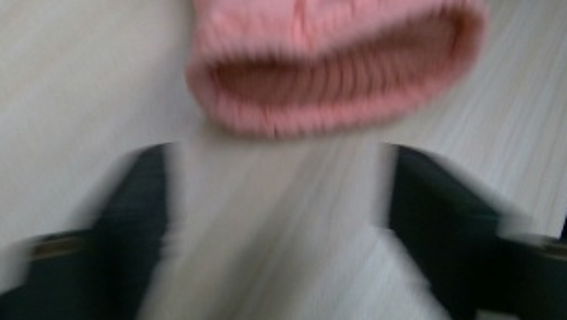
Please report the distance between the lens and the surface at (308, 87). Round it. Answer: about 15 cm
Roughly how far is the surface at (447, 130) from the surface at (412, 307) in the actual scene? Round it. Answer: about 7 cm
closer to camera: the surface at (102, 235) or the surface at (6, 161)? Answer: the surface at (102, 235)
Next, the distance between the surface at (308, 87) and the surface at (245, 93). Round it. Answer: about 2 cm
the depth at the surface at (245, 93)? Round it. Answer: about 14 cm
